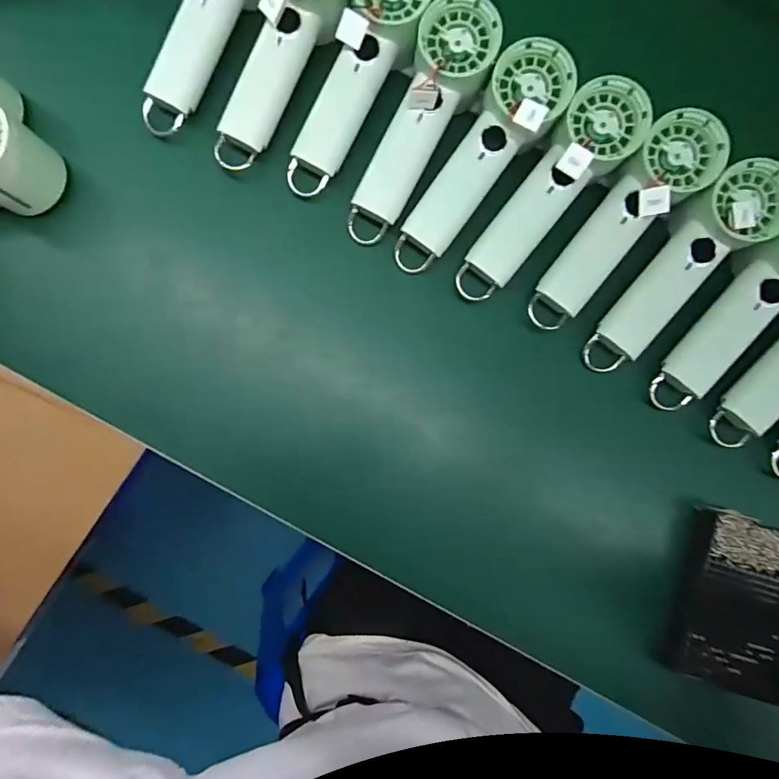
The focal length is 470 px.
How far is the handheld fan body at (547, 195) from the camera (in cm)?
39.4
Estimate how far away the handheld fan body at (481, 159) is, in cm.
39.3
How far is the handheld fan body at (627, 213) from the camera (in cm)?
39.7
